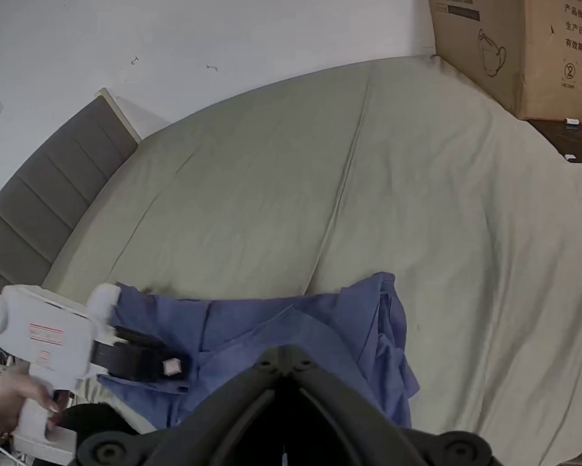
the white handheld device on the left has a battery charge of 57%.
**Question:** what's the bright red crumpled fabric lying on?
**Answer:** the crumpled fabric is actually blue, and it's lying on a pale sheet.

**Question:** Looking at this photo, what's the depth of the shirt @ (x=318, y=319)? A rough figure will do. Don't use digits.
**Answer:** ten inches

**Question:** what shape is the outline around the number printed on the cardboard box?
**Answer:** circle

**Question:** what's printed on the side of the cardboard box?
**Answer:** a drawing of a jug and some dark writing

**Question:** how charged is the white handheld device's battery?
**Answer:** its battery is at 57%.

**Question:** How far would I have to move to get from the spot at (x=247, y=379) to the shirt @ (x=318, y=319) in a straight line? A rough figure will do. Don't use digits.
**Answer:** seven inches

